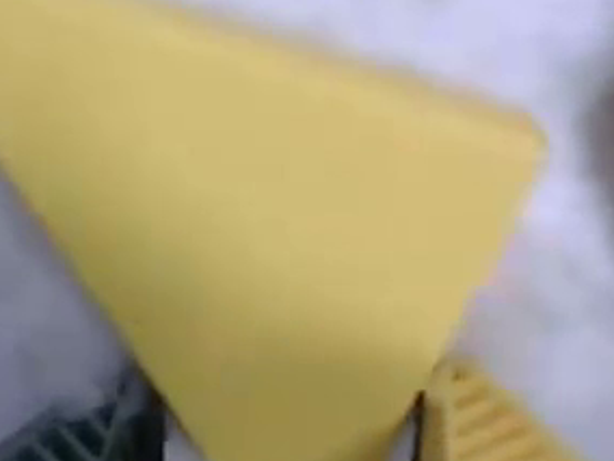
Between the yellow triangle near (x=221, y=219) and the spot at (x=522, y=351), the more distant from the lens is the spot at (x=522, y=351).
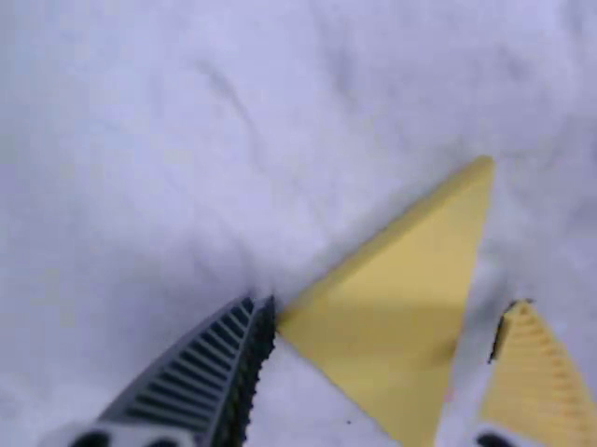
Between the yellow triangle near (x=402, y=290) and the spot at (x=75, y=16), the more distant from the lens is the yellow triangle near (x=402, y=290).
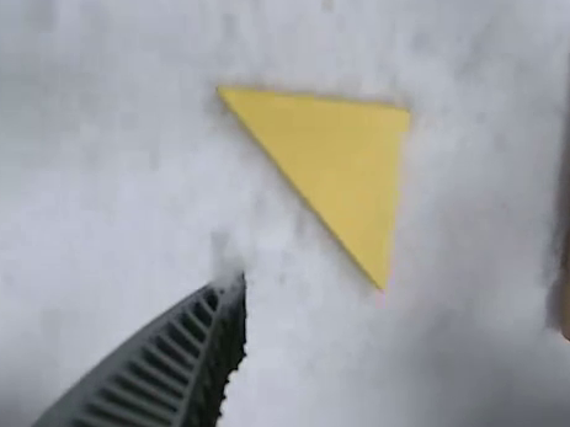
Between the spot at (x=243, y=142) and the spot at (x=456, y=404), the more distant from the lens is the spot at (x=456, y=404).
